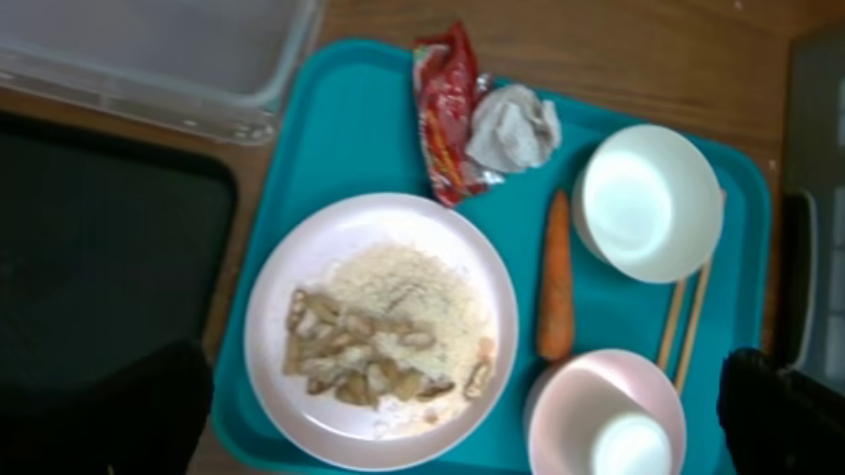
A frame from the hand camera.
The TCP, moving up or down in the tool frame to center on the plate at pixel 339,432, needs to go 0.242 meters down.
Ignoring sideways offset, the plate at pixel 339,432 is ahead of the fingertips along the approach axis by 0.179 meters.
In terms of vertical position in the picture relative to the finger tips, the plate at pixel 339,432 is further down.
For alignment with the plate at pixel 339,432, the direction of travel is left.
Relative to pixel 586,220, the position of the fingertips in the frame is lower.
